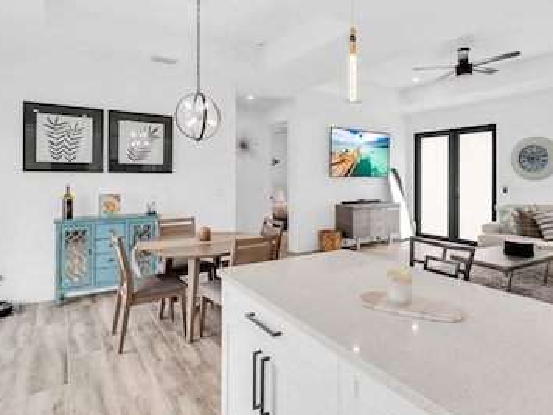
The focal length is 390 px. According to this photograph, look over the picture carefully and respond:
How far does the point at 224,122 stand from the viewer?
4967 millimetres

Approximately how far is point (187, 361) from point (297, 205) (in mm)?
3820

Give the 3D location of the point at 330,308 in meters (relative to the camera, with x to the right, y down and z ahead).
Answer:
(0.20, 0.35, 1.40)

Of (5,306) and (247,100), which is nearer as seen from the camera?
(5,306)

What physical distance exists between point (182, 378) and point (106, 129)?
9.35ft

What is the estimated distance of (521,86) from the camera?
16.8 ft

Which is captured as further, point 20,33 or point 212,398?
point 20,33

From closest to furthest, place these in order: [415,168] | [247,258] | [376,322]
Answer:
[376,322], [247,258], [415,168]

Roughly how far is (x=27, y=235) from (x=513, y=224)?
594 cm

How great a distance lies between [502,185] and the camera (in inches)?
241

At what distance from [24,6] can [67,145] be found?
1.47 meters

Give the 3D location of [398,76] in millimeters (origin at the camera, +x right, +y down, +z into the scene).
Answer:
(1970, -2101, 5882)

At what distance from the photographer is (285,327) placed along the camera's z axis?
4.67ft

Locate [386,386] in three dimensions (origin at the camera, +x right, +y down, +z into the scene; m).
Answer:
(0.27, 0.42, 0.97)

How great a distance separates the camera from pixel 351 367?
1.10 metres

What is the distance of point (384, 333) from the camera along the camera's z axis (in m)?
1.18

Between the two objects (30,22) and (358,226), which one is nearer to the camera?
(30,22)

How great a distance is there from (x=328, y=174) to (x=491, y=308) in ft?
17.7

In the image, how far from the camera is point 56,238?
3928mm

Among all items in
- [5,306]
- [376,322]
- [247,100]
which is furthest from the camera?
[247,100]

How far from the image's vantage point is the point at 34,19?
321 centimetres

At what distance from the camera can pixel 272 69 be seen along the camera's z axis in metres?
4.55

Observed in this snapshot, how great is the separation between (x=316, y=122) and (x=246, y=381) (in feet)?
17.2
